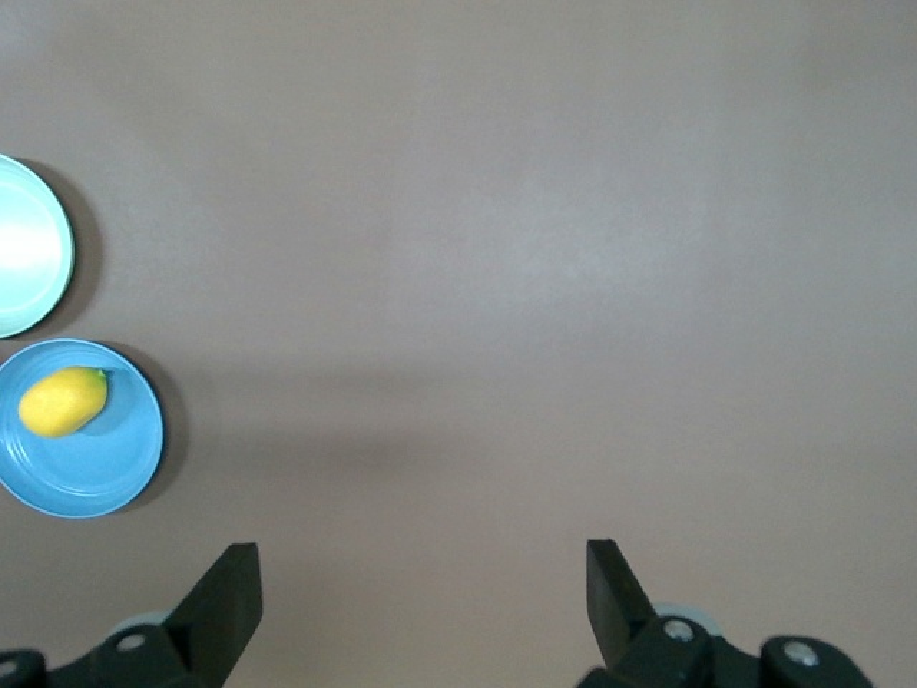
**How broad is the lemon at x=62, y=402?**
2.3 in

